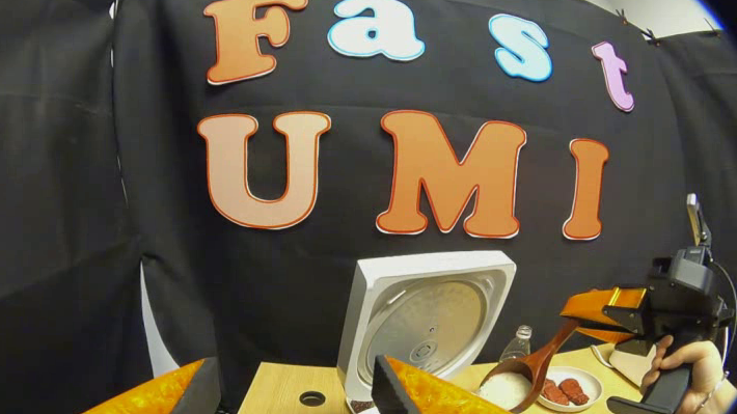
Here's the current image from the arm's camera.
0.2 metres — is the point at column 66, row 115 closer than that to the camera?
No.
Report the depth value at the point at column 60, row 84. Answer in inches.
Its depth is about 16.1 inches.
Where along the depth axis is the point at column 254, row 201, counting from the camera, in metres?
It's 0.702 metres away.
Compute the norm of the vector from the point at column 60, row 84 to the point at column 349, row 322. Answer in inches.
Looks like 28.9 inches.
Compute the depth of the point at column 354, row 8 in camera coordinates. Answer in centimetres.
I'd say 66.0 centimetres.
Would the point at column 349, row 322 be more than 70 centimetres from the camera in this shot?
No.
